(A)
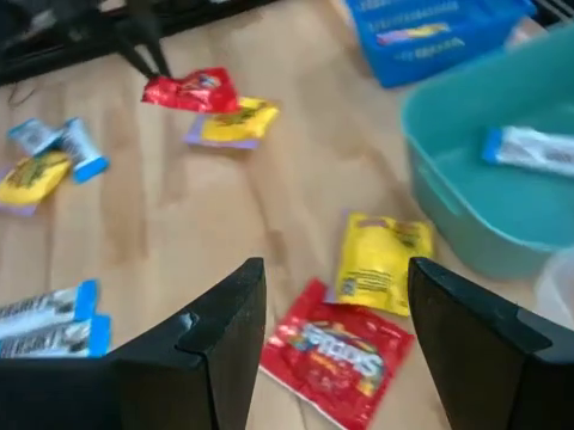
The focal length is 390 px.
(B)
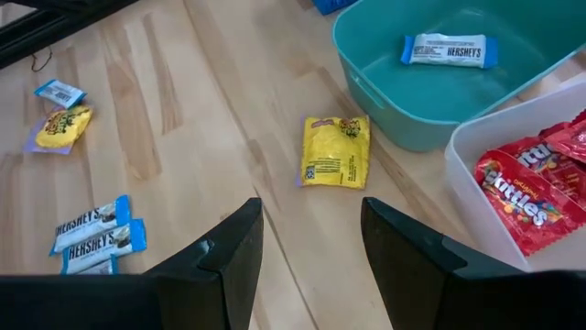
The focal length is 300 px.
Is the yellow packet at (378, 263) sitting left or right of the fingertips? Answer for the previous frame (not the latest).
right
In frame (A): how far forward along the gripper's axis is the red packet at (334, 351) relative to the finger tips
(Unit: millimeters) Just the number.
111
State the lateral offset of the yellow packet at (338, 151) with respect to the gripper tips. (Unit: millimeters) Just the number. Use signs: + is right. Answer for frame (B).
33
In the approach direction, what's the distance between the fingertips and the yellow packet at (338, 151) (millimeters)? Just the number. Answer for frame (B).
171
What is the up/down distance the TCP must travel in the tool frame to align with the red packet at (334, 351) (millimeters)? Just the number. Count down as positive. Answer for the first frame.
119
